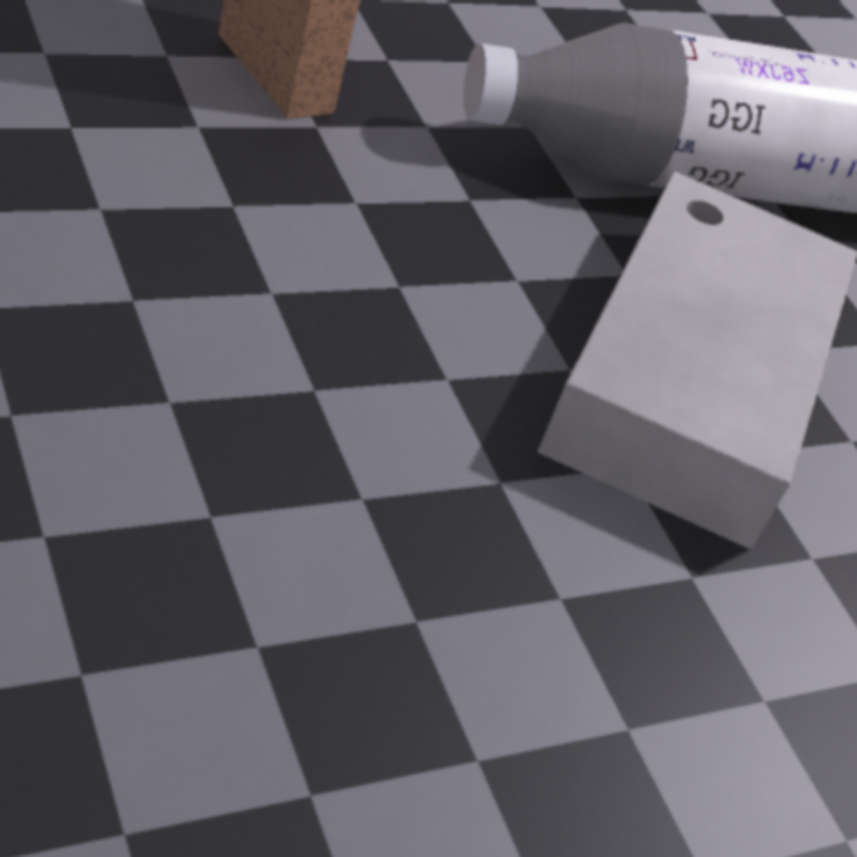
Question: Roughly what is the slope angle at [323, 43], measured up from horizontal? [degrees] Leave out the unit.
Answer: 90

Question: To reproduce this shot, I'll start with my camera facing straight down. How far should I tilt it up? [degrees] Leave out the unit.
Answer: 48

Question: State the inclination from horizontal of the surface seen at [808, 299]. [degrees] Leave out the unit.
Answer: 0

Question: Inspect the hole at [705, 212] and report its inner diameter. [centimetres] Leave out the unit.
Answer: 1.5

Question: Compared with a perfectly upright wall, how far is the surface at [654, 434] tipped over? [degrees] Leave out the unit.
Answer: 1

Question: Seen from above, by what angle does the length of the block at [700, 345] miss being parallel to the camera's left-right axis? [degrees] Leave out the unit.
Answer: 69

